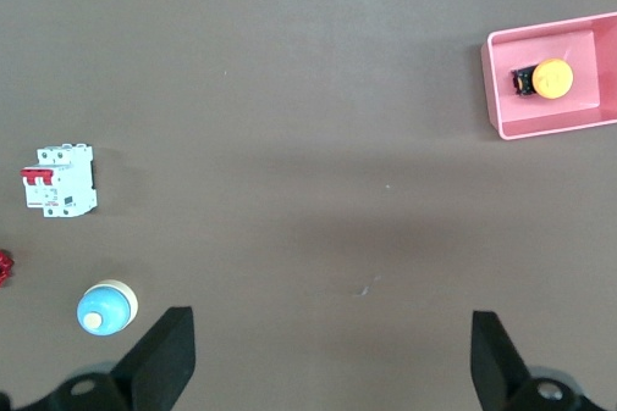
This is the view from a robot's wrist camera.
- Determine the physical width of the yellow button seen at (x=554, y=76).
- 0.039 m.
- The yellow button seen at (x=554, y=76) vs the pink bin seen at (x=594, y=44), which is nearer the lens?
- The yellow button.
